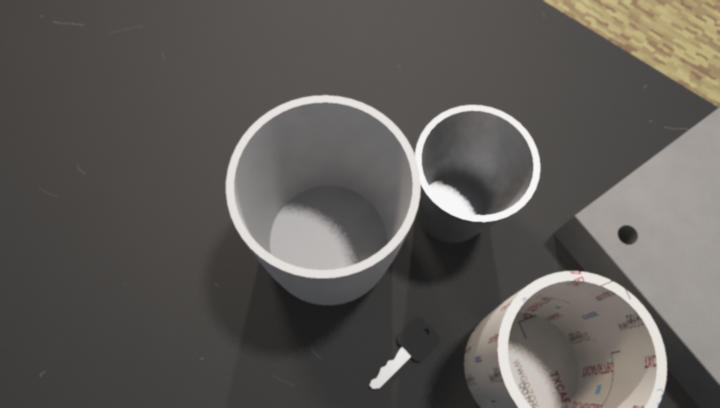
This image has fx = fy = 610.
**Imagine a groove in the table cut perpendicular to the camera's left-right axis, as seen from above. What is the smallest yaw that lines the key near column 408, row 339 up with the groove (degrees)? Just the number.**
42

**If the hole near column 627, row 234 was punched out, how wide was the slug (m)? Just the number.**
0.012

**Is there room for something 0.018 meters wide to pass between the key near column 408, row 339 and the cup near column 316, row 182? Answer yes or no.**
yes

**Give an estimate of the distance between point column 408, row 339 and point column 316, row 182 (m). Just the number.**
0.117

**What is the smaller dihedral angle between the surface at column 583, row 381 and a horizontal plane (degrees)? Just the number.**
87

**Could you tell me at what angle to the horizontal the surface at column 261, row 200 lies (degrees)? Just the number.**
87

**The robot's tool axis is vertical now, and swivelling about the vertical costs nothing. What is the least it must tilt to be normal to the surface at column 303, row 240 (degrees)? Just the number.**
0

